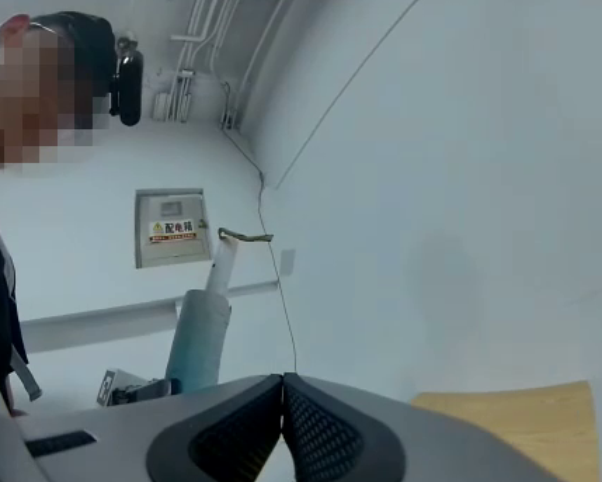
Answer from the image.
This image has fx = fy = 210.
<question>Depth-wise, how much farther is the surface at x=215, y=302 than the surface at x=199, y=342, in inches? Digits only.</question>
<answer>1.4</answer>
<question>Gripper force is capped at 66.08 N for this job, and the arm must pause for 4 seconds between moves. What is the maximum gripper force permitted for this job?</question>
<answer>66.08 N</answer>
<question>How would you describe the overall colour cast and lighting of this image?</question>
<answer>The scene is evenly lit, with a cool, bluish cast over the white walls.</answer>
<question>Tell me the distance from the viewpoint to the surface at x=279, y=137. (Unit: inches) Digits only.</question>
<answer>57.6</answer>
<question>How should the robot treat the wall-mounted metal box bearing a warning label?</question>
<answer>Keep clear; do not touch.</answer>
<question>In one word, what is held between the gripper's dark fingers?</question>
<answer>Nothing</answer>
